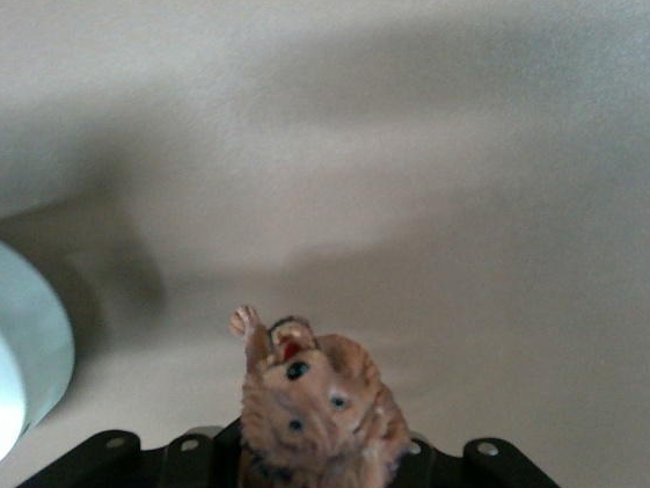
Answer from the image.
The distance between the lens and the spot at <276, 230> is 19.9cm.
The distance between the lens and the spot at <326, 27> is 17.3cm.
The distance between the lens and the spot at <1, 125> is 19.1cm.
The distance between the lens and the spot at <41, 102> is 18.7cm.
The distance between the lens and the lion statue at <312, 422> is 9.9cm.
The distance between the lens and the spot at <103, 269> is 20.9cm.
